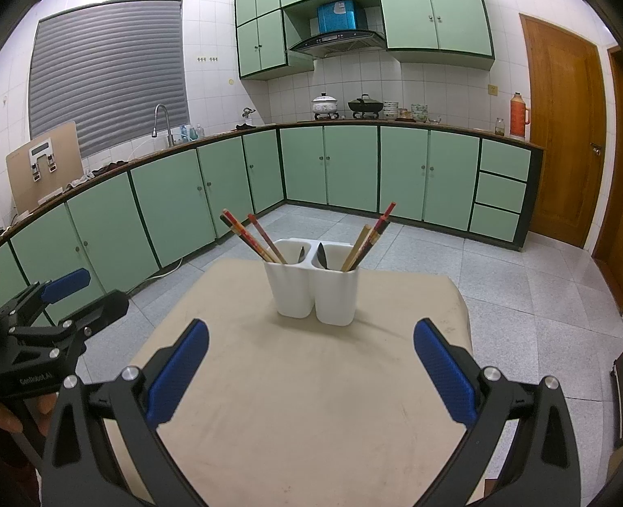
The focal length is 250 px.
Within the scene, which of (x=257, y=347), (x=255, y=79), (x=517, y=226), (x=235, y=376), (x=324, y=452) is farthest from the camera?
(x=255, y=79)

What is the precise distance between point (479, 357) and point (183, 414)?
1.033m

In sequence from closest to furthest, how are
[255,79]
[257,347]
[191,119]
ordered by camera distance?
[257,347], [191,119], [255,79]

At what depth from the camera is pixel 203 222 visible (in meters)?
1.614

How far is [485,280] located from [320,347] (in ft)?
4.173

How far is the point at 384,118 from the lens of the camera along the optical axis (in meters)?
1.622

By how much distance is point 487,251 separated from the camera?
1414 millimetres

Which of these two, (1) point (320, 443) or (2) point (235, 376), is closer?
(1) point (320, 443)

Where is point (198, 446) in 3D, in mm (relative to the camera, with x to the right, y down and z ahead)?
(-147, 251, 226)

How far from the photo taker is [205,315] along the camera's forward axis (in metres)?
0.447

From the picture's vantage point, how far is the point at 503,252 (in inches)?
54.43

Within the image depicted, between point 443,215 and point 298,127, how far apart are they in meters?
1.352

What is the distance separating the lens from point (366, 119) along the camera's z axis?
173.7 centimetres

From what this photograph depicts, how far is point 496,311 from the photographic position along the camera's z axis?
3.172 ft

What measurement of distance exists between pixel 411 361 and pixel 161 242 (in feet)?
5.112

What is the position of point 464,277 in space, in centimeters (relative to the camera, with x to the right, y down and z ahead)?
(86.7, 13.8, 122.2)

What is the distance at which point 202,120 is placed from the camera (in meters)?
1.891

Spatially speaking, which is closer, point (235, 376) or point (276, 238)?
point (235, 376)

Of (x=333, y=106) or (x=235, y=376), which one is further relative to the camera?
(x=333, y=106)

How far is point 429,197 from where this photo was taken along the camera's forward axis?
5.278ft

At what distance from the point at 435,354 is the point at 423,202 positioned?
1.793m

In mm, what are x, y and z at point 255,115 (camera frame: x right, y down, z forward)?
(-611, -1511, 2386)

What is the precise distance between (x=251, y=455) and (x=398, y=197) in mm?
1811
